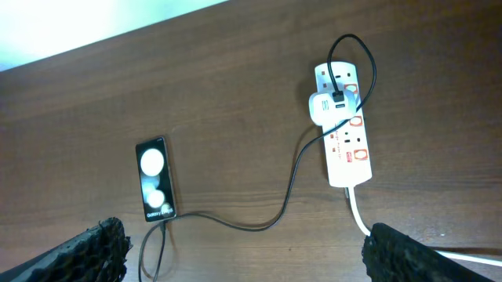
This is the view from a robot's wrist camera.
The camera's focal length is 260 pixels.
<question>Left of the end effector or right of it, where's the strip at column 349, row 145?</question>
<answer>right</answer>
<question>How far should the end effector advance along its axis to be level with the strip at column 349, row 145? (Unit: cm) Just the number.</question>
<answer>29.5</answer>
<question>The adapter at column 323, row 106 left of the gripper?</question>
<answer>no</answer>
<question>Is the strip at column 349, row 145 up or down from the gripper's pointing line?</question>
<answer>down</answer>
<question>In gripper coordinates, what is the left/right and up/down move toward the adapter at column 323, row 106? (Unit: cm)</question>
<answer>11.3 right; 4.4 down</answer>
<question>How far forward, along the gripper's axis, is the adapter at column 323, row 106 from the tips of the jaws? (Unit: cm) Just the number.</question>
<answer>30.7</answer>
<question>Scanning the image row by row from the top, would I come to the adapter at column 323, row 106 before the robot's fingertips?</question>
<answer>yes</answer>
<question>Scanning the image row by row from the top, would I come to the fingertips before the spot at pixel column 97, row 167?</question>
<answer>no</answer>
